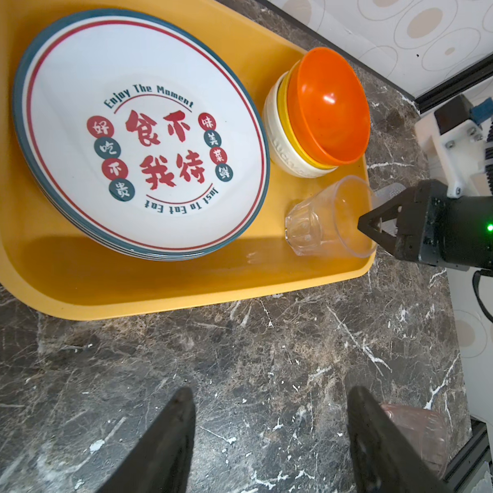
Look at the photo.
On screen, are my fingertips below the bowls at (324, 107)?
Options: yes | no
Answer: yes
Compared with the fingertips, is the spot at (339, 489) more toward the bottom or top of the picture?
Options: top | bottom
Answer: bottom
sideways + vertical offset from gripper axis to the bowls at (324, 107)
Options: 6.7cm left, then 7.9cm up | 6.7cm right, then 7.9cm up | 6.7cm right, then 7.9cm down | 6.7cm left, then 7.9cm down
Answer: 6.7cm right, then 7.9cm up
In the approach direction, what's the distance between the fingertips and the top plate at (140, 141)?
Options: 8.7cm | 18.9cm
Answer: 18.9cm
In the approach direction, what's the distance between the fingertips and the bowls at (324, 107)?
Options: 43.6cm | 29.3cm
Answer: 29.3cm
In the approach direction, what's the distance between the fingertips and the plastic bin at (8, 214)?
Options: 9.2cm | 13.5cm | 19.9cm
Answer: 9.2cm
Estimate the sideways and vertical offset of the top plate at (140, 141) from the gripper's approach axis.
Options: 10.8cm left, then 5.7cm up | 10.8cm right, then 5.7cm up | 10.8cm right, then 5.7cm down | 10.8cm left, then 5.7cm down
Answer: 10.8cm left, then 5.7cm up
